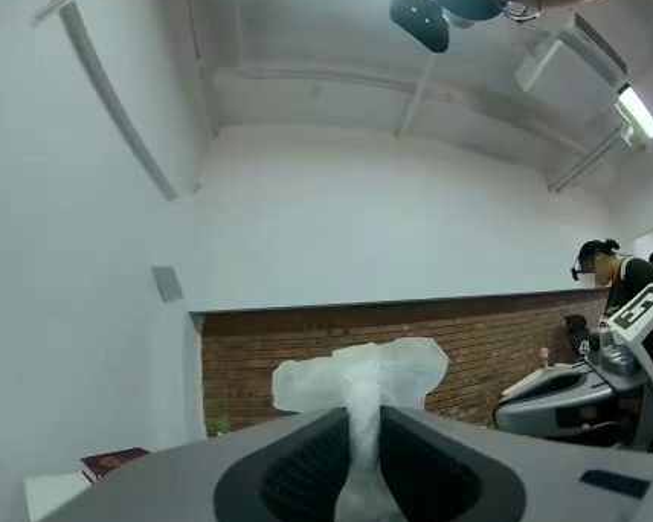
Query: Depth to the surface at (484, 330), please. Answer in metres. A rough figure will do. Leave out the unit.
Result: 1.7
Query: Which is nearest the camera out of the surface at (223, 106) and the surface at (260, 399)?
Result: surface at (260, 399)
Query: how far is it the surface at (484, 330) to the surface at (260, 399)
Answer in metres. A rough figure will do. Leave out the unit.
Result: 2.0
